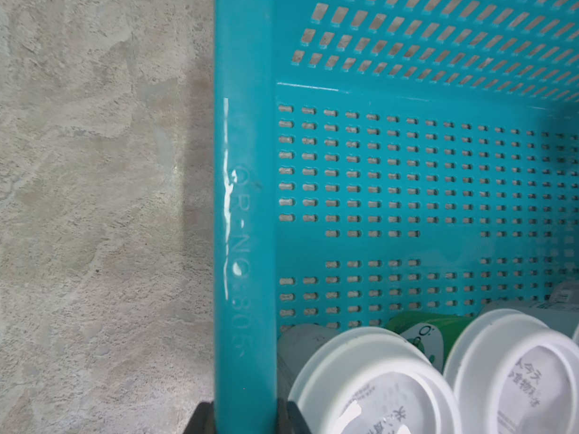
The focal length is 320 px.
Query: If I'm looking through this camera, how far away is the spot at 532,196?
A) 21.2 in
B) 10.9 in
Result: B
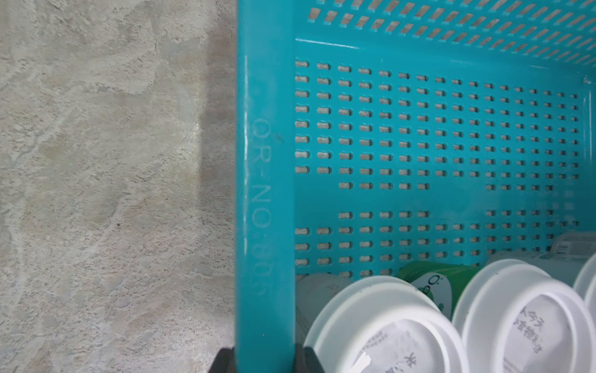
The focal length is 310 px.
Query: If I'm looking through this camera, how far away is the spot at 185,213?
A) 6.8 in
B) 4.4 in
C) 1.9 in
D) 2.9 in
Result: A
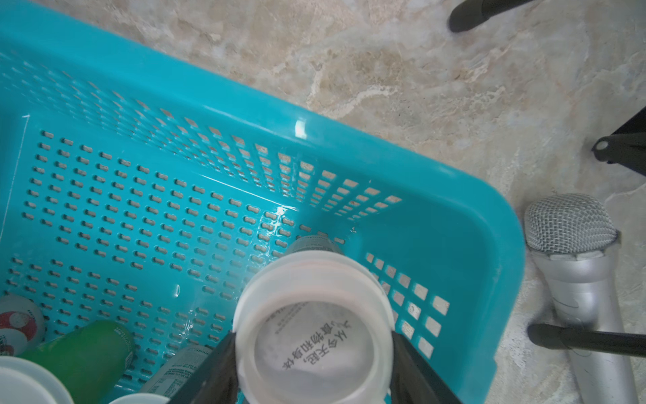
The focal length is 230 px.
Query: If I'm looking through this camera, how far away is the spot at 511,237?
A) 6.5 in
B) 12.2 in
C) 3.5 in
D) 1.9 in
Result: C
